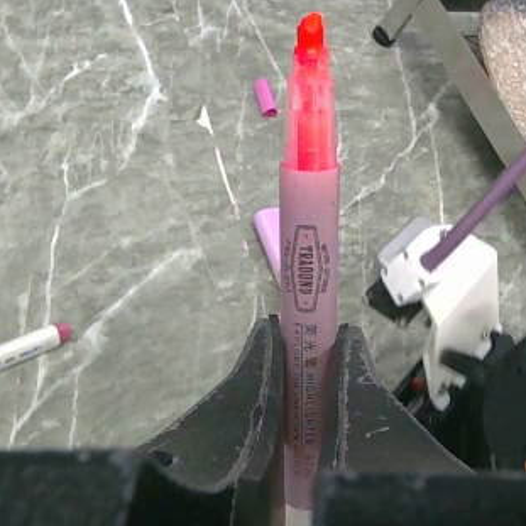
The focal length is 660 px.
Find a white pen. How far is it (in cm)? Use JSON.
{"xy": [27, 347], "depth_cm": 36.1}
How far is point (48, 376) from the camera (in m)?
0.367
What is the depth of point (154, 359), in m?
0.399
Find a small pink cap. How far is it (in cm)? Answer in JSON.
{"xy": [264, 93], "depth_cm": 52.8}
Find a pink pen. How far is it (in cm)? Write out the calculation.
Location: (308, 169)
Edges: (281, 261), (337, 261)
Apparent size = 337 - 281 = 56 px
Real size ~ 1.0 cm
Distance = focal length * real size / apparent size = 660 * 1.0 / 56 = 11.8 cm
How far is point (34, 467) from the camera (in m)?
0.034
